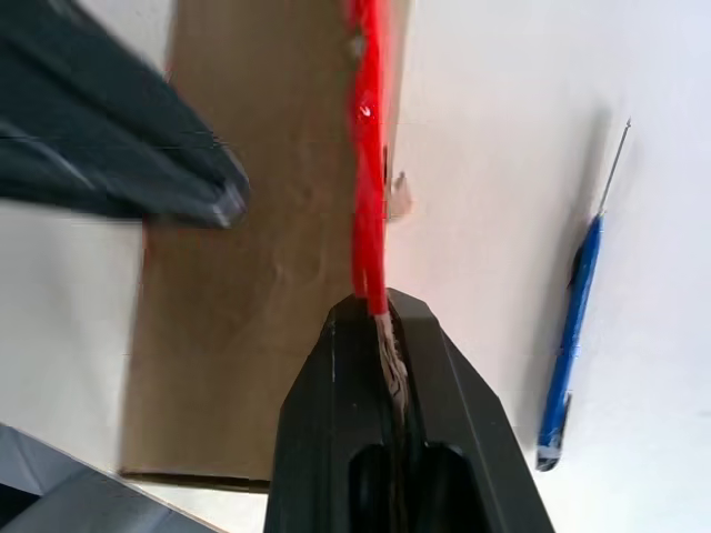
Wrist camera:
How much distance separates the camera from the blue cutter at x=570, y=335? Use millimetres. 186 millimetres.
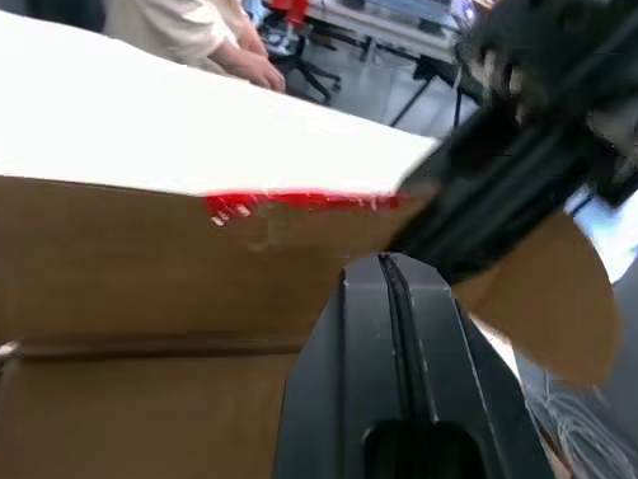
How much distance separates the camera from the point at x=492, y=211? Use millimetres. 126 millimetres.
